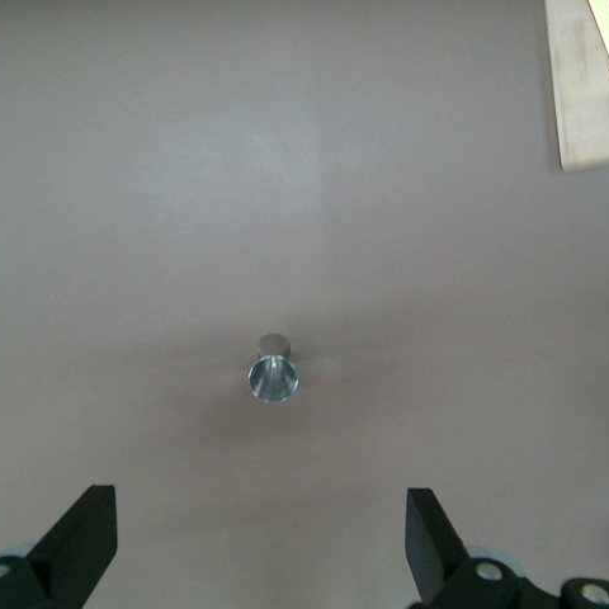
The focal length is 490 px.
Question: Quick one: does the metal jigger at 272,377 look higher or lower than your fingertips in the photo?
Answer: higher

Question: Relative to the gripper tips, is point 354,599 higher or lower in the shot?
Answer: lower

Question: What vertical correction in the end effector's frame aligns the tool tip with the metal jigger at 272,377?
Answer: down 3.3 cm

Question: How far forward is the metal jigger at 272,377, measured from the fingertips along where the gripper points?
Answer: 32.1 cm

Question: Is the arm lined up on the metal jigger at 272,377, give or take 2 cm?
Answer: no

